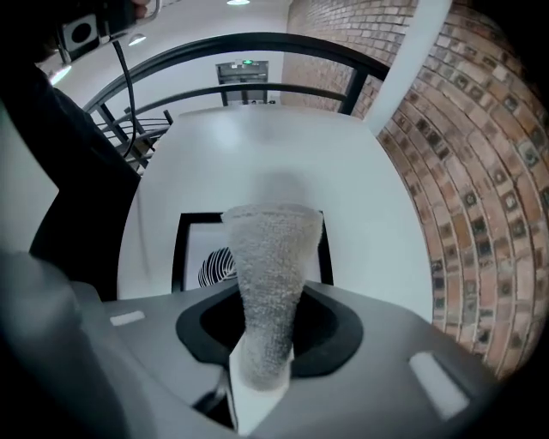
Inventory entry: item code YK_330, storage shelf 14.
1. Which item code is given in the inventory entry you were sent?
YK_330
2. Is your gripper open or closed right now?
It looks closed, pinching a piece of fuzzy fabric.
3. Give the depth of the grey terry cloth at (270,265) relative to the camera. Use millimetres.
roughly 77mm
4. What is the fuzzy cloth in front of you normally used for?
A cloth like that is normally used for wiping or drying things.
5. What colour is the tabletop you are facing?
The tabletop is white.
